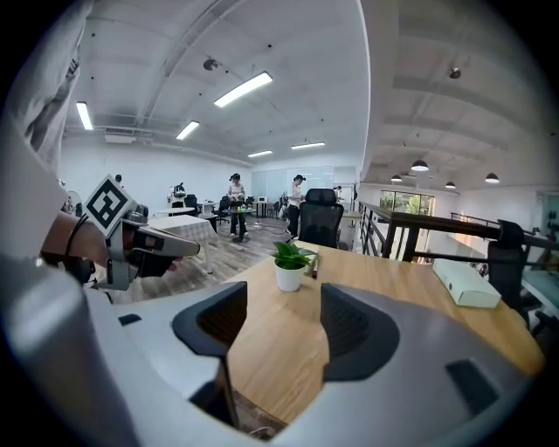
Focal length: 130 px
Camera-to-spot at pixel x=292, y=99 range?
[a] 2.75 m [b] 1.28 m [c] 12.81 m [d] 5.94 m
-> [a]
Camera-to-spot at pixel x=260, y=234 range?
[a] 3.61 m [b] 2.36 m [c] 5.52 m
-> [a]
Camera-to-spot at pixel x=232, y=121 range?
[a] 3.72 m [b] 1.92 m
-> [a]
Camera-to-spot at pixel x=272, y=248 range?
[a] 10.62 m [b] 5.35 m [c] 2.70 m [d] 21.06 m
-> [c]
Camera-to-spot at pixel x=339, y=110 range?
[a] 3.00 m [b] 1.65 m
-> [a]
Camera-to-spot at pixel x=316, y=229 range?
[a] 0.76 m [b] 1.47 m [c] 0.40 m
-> [b]
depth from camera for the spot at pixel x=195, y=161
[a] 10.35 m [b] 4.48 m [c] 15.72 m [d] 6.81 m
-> [b]
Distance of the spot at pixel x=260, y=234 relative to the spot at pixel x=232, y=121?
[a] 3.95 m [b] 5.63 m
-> [a]
